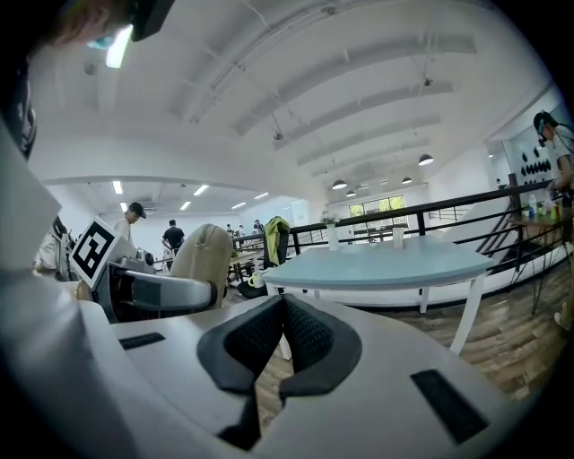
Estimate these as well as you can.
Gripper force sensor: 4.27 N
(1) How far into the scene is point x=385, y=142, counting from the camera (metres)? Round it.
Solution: 3.8 m
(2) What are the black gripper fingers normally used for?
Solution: Grasping and holding objects.
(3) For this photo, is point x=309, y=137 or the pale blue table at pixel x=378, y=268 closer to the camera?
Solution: The pale blue table at pixel x=378, y=268
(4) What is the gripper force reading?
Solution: 4.27 N
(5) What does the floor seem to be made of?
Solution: It seems to be made of wood or wood-look planks.
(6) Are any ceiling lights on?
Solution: Yes, several ceiling lights are on.
